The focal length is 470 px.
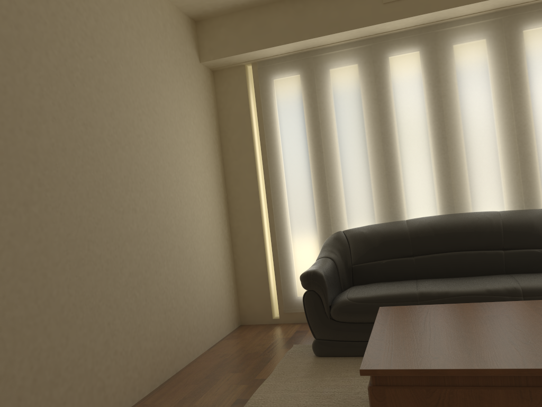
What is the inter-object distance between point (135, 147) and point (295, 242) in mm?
1901

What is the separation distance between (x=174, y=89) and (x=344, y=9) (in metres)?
1.64

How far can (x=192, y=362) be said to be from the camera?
371 centimetres

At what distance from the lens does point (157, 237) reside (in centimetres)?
344

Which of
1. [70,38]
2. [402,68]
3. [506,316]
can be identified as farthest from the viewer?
[402,68]

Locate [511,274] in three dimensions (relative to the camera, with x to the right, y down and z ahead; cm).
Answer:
(179, 53, 349)

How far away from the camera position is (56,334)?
241 cm

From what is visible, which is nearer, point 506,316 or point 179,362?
point 506,316

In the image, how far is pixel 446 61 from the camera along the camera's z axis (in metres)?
4.12

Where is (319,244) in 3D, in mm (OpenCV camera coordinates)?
(463, 387, 4487)

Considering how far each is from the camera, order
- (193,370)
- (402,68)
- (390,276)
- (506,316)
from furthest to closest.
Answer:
(402,68), (390,276), (193,370), (506,316)

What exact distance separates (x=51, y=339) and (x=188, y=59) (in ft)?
9.12

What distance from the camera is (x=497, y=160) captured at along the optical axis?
4.02 meters

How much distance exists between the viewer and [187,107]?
414cm

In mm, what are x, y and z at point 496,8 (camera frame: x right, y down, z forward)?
(1902, -1639, 3954)

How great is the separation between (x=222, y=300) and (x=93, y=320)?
5.95 ft

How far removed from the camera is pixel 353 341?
3392 mm

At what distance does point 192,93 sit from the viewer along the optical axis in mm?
4284

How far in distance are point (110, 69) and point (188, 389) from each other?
2186mm

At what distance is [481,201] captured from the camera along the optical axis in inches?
160

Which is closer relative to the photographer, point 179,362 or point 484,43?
point 179,362

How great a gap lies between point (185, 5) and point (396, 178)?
2432 mm

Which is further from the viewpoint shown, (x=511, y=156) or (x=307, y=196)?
(x=307, y=196)
